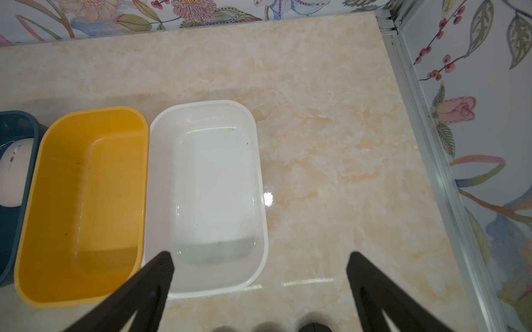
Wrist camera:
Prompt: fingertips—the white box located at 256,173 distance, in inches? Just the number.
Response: 6.8

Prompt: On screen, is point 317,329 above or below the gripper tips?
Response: below

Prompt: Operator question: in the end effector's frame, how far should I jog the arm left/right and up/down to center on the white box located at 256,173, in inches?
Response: left: 0.3; down: 1.8

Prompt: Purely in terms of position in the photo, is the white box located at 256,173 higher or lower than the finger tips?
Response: higher

